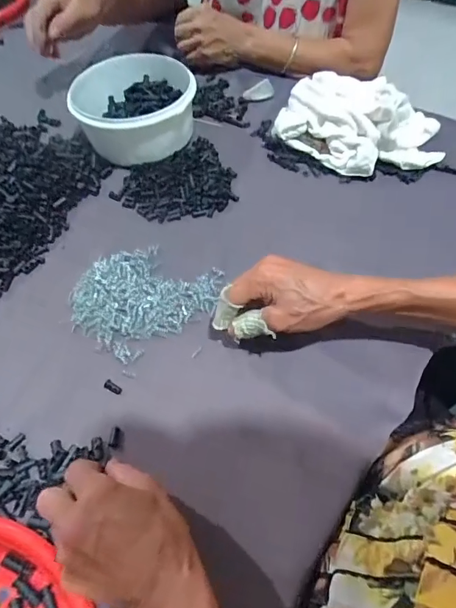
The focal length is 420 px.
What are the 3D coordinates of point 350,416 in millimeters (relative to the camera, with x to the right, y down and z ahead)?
(110, 102, 380)

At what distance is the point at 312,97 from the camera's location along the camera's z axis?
21.45 inches

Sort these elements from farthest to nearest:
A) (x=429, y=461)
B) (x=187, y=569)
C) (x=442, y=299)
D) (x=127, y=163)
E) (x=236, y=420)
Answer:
(x=127, y=163), (x=236, y=420), (x=442, y=299), (x=429, y=461), (x=187, y=569)

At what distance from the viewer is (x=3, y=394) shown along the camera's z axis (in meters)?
0.397

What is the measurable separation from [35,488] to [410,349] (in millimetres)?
351

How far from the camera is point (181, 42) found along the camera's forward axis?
0.670m

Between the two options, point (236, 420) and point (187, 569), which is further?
point (236, 420)

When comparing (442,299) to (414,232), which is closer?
(442,299)

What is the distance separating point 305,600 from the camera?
0.301 metres

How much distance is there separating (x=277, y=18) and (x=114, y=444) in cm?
63.0

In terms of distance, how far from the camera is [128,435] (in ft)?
1.223

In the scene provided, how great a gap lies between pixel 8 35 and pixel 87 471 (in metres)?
0.852

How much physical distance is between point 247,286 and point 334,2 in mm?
558

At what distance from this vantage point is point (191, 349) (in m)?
0.416

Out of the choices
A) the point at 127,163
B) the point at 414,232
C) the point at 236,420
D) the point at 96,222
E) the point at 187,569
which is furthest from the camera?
the point at 414,232

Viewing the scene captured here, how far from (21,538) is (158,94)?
21.07 inches

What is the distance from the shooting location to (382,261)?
2.376ft

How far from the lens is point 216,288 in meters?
0.456

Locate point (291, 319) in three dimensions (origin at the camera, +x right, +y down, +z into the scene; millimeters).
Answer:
(53, 13, 352)

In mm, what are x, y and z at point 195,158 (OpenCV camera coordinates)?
(-42, -191, 556)

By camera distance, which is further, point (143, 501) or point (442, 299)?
point (442, 299)

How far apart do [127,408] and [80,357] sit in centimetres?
7.4

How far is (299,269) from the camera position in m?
0.365
